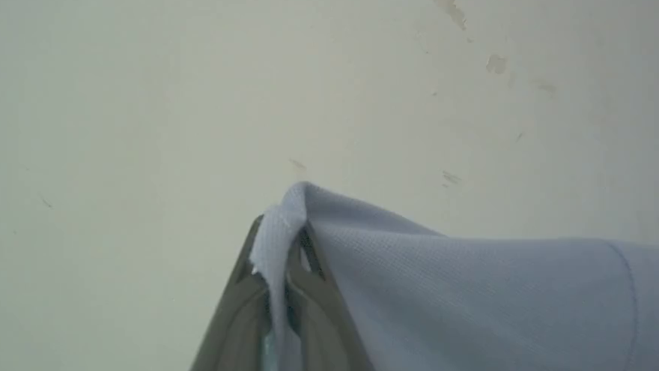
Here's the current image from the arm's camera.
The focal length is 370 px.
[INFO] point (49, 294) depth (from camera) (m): 0.259
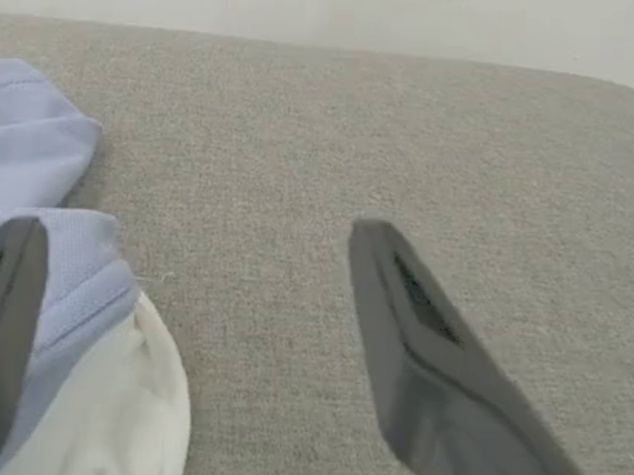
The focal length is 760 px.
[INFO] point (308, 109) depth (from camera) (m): 0.382
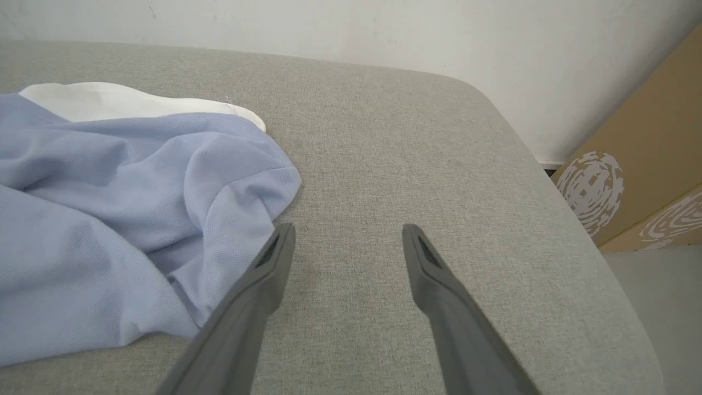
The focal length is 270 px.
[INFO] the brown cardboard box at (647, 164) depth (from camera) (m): 0.549
